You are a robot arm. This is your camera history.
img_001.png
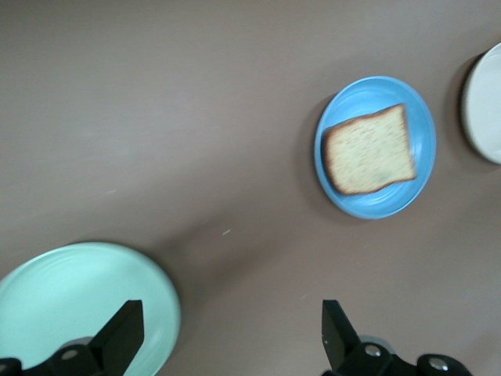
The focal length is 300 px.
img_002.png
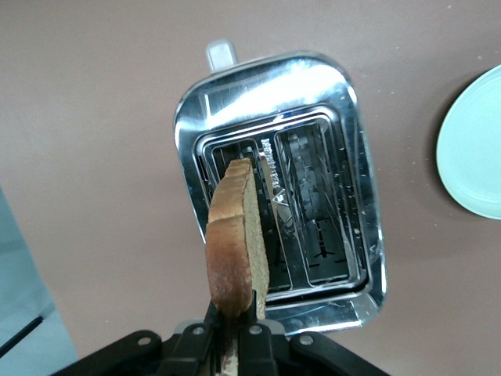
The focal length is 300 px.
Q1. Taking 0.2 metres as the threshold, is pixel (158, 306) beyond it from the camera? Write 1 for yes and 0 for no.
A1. 1

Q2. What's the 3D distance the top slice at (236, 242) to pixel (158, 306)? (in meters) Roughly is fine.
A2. 0.44

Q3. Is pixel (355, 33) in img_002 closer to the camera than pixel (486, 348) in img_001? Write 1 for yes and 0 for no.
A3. 1

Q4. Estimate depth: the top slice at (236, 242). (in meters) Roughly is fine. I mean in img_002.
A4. 0.14

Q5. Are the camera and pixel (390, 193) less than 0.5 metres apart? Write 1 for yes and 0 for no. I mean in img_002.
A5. 1

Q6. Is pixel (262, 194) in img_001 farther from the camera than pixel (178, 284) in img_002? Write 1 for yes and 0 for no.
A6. 0

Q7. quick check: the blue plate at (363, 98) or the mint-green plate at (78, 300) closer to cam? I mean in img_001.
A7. mint-green plate

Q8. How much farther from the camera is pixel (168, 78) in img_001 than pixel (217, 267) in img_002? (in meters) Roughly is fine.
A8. 0.23

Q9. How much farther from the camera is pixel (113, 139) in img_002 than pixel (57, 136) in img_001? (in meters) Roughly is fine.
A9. 0.10

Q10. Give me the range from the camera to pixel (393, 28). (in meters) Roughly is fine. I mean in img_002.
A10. 0.36

